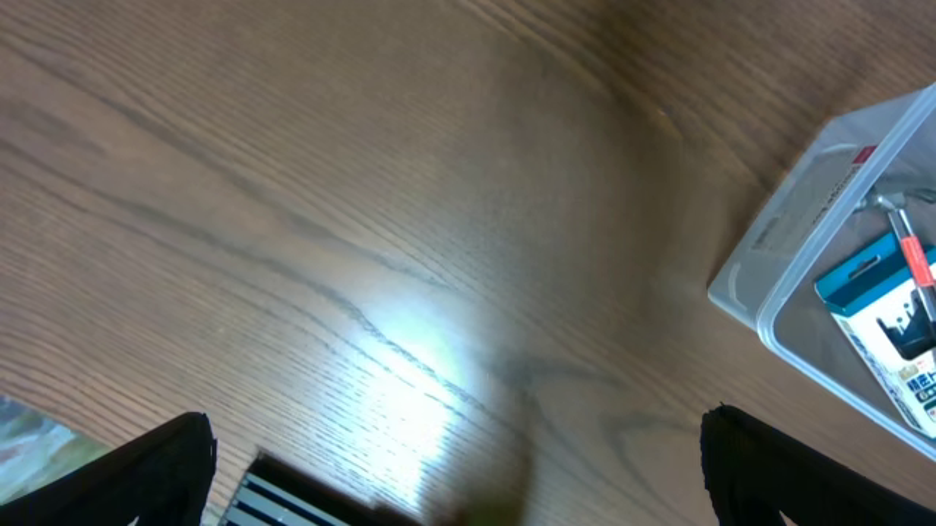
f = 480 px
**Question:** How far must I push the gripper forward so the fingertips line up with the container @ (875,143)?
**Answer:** around 200 millimeters

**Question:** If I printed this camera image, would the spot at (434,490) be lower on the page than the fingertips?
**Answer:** yes

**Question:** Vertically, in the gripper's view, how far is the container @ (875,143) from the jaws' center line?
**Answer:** up: 16 millimeters

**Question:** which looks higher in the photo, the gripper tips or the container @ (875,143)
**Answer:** the container @ (875,143)

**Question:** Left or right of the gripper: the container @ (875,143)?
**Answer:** right

